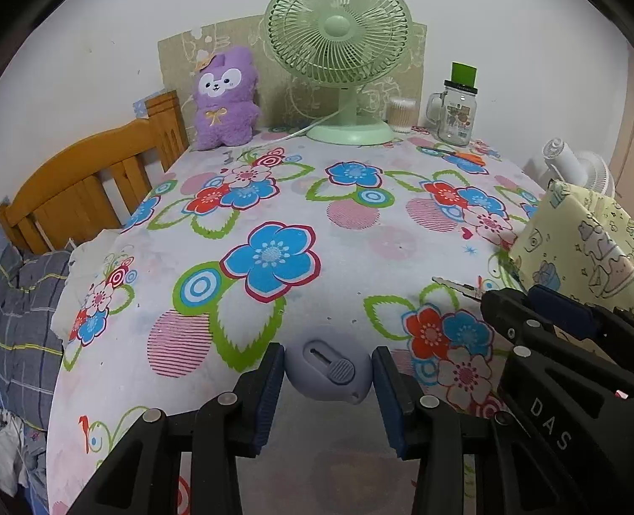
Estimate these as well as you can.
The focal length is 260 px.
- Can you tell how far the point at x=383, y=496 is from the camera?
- 8.7 centimeters, roughly.
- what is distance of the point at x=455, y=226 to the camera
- Roughly 24.5 centimeters from the viewpoint.
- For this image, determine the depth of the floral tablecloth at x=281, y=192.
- Its depth is about 30.0 centimeters.
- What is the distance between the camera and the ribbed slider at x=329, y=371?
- 10.7 centimeters, roughly.
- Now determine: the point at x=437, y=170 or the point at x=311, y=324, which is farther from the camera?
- The point at x=437, y=170.
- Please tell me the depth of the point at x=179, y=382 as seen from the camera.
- Maybe 13.8 centimeters.
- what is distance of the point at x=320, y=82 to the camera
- Somewhere near 34.2 centimeters.
